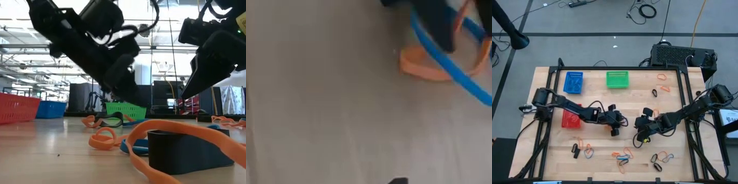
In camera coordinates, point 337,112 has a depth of 18 centimeters.
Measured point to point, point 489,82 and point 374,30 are 7 centimeters apart.
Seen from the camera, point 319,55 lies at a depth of 19 centimeters.
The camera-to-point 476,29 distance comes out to 20 centimeters.
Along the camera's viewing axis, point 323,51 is 19 centimeters out.
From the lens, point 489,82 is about 18 centimeters away.
